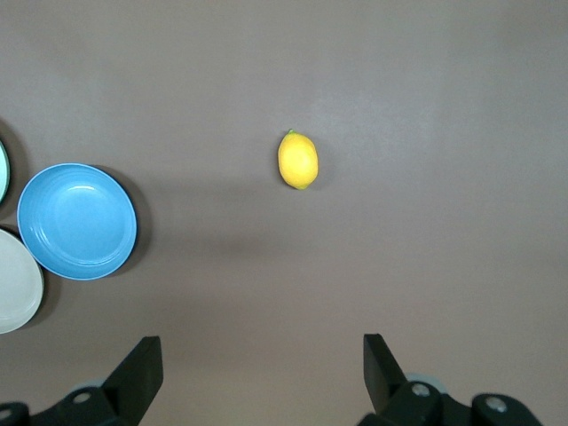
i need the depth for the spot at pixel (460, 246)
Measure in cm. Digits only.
58
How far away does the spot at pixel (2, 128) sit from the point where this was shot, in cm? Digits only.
57
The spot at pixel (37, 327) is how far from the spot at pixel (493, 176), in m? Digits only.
0.84
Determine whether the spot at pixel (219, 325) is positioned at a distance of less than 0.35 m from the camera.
No
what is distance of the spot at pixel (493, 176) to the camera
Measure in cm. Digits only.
56
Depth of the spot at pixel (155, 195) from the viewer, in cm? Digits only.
58
